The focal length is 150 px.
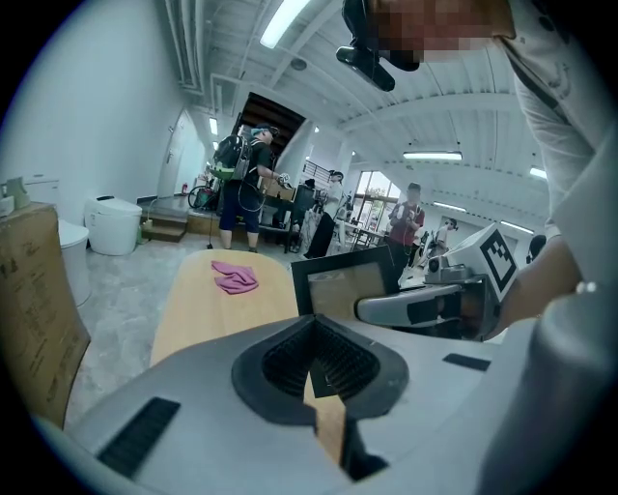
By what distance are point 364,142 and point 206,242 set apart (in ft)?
12.54

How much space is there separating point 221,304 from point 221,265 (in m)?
0.22

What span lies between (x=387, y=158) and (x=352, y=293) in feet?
14.37

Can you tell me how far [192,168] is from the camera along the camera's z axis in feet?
12.62

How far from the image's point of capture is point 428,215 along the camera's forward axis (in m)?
4.93

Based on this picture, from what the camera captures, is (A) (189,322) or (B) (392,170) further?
(B) (392,170)

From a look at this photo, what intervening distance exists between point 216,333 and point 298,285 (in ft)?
1.01

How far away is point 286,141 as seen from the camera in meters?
3.04

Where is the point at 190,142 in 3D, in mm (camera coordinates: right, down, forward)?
(-3446, -2895, 2896)

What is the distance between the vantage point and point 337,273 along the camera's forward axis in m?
0.14

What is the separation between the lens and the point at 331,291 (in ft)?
0.46

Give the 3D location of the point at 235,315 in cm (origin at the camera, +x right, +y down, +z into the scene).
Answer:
(-21.4, 19.8, 35.4)

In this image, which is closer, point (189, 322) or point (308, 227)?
point (189, 322)

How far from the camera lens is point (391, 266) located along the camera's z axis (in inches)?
5.66

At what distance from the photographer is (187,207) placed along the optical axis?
7.330 ft

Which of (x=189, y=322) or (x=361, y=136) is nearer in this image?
(x=189, y=322)

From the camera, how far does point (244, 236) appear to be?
2240 mm

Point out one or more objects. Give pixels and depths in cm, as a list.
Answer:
- pink cloth (234,279): 48.4 cm
